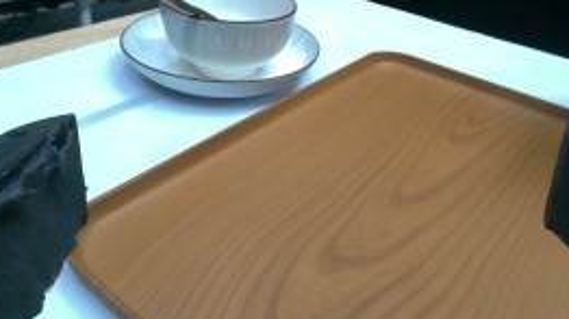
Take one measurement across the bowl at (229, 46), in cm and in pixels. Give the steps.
Actual span ≈ 10.2 cm
Edges: (163, 19), (288, 39)
Apparent span = √((288 − 163)² + (39 − 19)²) = 127 px
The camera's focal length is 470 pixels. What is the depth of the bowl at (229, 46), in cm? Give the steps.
Depth = focal length × actual span ÷ apparent span = 470 × 10.2 ÷ 127 = 37.7 cm
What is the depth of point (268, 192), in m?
0.293
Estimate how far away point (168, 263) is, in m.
0.237
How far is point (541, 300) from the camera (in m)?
0.237
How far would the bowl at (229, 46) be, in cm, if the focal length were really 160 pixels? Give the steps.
Depth = focal length × actual span ÷ apparent span = 160 × 10.2 ÷ 127 = 12.9 cm
